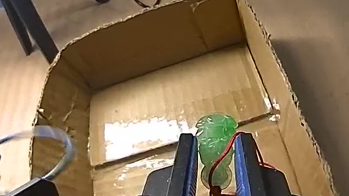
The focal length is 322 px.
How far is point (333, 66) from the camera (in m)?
0.25
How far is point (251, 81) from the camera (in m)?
0.25
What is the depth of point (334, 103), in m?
0.23
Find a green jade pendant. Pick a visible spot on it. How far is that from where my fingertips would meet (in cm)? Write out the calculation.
Where the fingertips would meet: at (218, 148), depth ~ 12.9 cm
Green jade pendant: at (216, 138), depth ~ 12.1 cm
Forward = object depth - fingertip depth = 12.1 - 12.9 = -0.8 cm
Right of the fingertips ~ -0.1 cm
Down from the fingertips ~ -0.6 cm
Straight-line distance = sqrt(forward**2 + right**2 + down**2) = sqrt((-0.8)**2 + (-0.1)**2 + (-0.6)**2) = 1.0 cm
